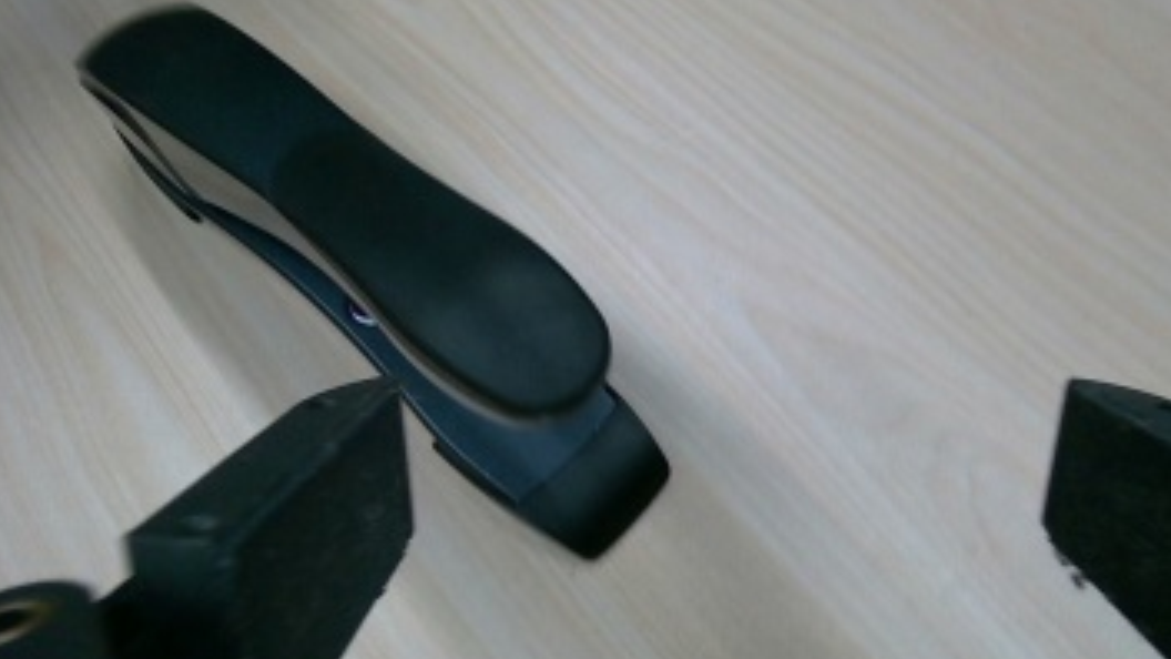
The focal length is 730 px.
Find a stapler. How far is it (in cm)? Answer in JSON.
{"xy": [390, 264], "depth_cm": 14.8}
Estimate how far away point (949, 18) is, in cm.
31.1
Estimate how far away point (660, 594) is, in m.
0.215
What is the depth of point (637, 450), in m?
0.217
